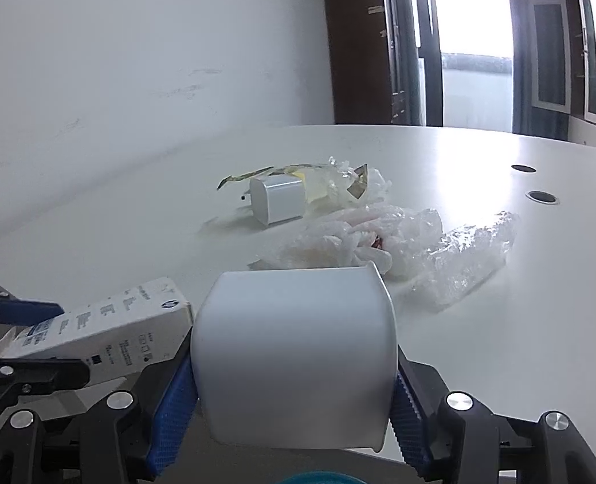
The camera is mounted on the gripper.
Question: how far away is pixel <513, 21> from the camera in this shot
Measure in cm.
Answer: 224.2 cm

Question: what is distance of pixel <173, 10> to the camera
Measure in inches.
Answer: 39.9 in

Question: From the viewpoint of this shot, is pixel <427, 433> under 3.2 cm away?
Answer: nope

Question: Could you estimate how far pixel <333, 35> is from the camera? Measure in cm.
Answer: 225.8 cm

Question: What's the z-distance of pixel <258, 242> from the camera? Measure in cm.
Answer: 42.4 cm

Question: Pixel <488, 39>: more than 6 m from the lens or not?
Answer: nope

